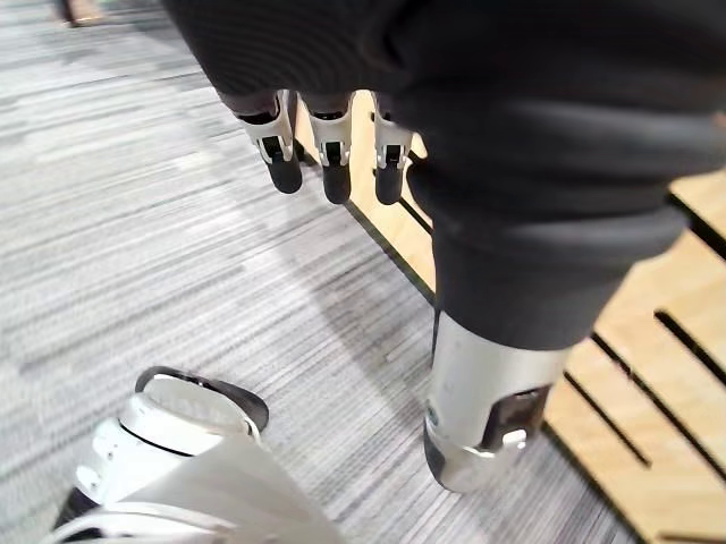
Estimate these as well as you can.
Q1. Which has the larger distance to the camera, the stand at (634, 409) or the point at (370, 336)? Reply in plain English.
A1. Of the pair the stand at (634, 409) and the point at (370, 336), the one farther out is the point at (370, 336).

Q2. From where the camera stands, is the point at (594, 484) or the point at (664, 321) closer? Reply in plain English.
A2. Comparing how far the point at (594, 484) and the point at (664, 321) are from the camera, the nearer is the point at (664, 321).

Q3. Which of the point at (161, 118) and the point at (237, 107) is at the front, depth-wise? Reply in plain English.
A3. In the comparison between the point at (161, 118) and the point at (237, 107), the closer to the camera is the point at (237, 107).

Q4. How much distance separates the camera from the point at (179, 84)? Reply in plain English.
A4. The scene depth at the point at (179, 84) is 87.4 centimeters.

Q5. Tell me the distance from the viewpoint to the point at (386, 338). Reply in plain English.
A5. The point at (386, 338) appears at a camera distance of 67.0 centimeters.

